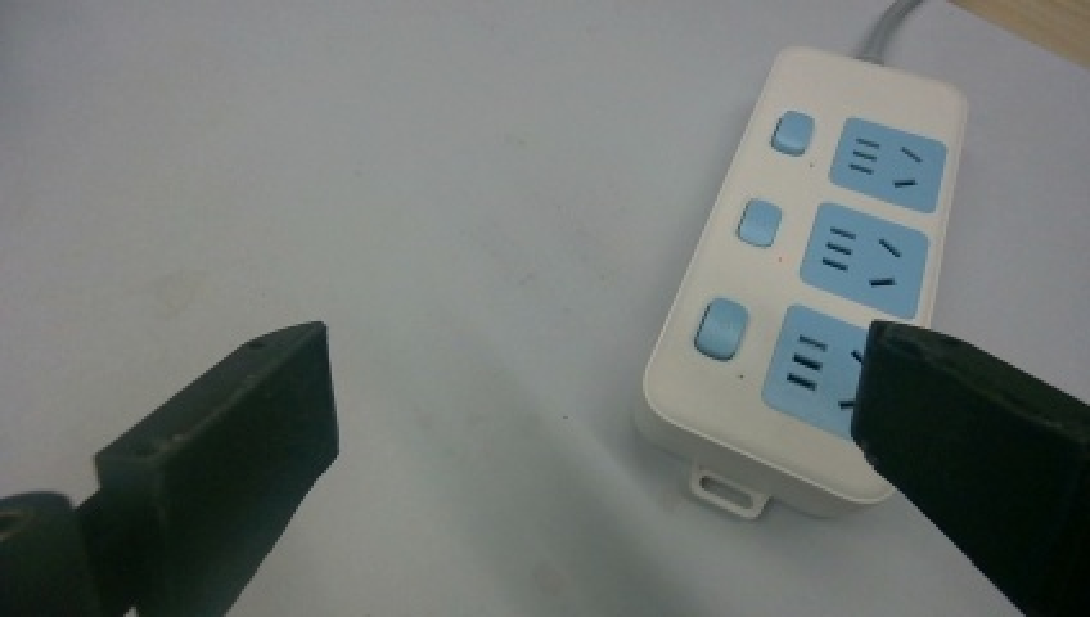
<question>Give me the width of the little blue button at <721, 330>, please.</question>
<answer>Approximately 11 mm.</answer>
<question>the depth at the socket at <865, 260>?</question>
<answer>Approximately 170 mm.</answer>
